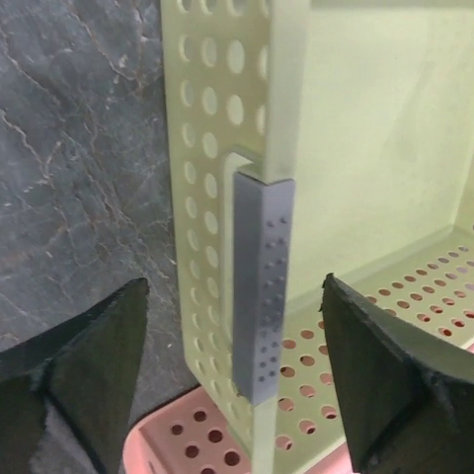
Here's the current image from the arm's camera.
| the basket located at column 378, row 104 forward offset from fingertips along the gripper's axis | 0.136 m |
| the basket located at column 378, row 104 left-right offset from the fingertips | Right: 0.083 m |
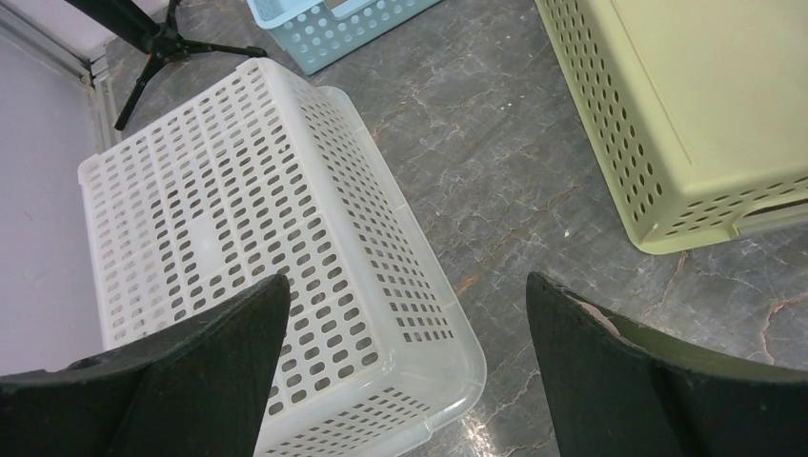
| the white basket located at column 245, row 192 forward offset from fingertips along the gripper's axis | 0.126 m |
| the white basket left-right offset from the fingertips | Left: 0.114 m |
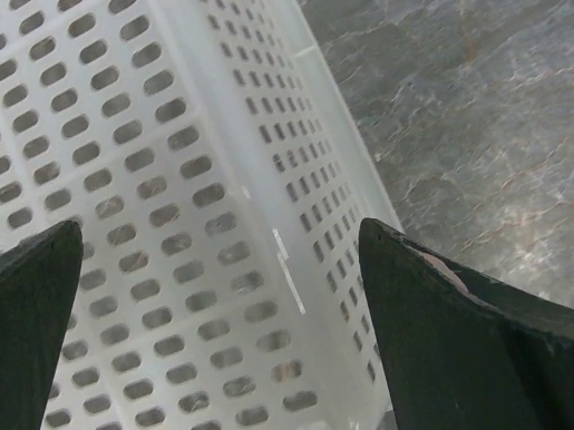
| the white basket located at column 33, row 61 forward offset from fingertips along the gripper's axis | 0.046 m |
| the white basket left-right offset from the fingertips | Left: 0.060 m |
